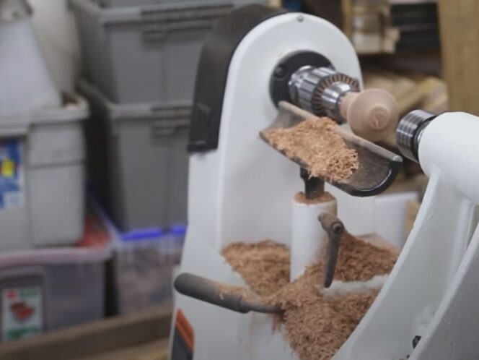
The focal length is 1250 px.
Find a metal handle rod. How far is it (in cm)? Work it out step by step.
Pixel: (218, 294)
Endpoints: (174, 280), (280, 311)
Apparent size = sqrt((280 - 174)^2 + (311 - 280)^2) = 110 px
Actual size: about 11.9 cm
Distance from the camera = focal length * actual size / apparent size = 1250 * 11.9 / 110 = 135.2 cm
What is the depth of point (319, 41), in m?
1.473
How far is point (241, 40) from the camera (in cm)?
146.5
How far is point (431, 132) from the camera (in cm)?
119.0
